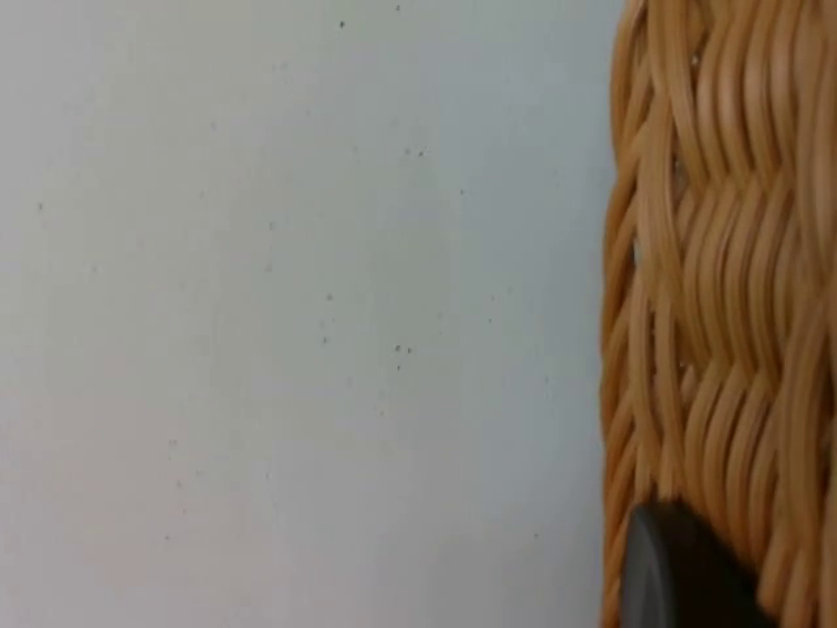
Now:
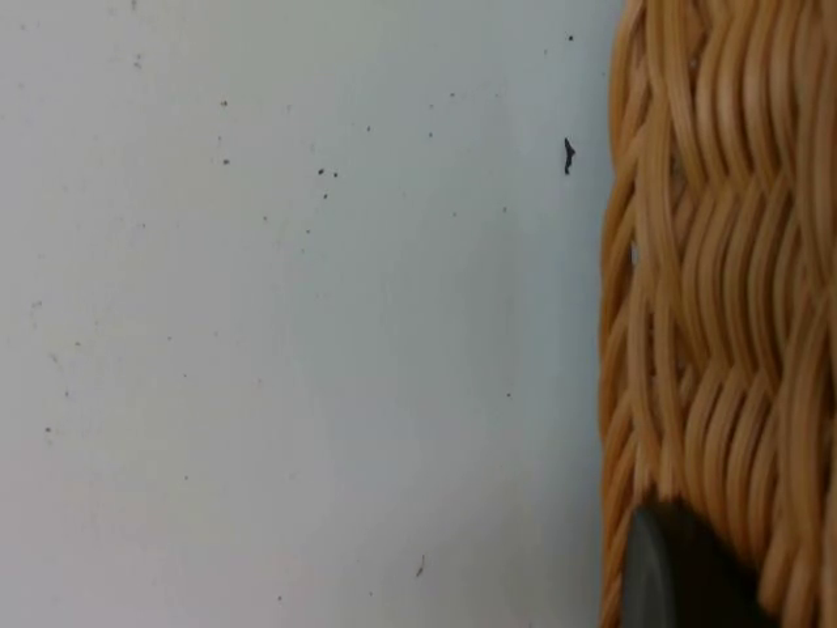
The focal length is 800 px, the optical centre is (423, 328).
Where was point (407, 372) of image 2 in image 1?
[458, 508]
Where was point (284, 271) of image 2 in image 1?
[369, 419]
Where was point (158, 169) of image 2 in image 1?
[285, 336]
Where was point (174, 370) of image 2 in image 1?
[274, 494]
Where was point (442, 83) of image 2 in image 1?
[517, 272]
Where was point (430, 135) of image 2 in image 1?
[502, 314]
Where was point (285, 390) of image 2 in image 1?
[357, 517]
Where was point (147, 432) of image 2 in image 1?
[247, 542]
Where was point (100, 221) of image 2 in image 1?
[236, 375]
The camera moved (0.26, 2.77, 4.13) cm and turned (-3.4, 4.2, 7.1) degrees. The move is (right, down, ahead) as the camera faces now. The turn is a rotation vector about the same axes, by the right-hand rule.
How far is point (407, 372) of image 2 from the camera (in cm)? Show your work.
Match in image 1: (458, 508)
Lens distortion: small
Without the rotation = (458, 508) rotated by (3.4, -4.2, -7.1) degrees = (418, 457)
Parallax in y = 457 - 372 = 85 px
Pixels from centre = 457 - 328 = 129 px
Depth = (focal length × move down - pixels from centre × move ahead) / parallax = (800 × 2.77 - 129 × 4.13) / 85 = (2216 - 532.77) / 85 = 1683.23 / 85 = 19.8 cm
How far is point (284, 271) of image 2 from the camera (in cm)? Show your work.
Match in image 1: (369, 419)
Lens distortion: small
Without the rotation = (369, 419) rotated by (3.4, -4.2, -7.1) degrees = (319, 381)
Parallax in y = 381 - 271 = 110 px
Pixels from centre = 381 - 328 = 53 px
Depth = (focal length × move down - pixels from centre × move ahead) / parallax = (800 × 2.77 - 53 × 4.13) / 110 = (2216 - 218.89) / 110 = 1997.11 / 110 = 18.2 cm
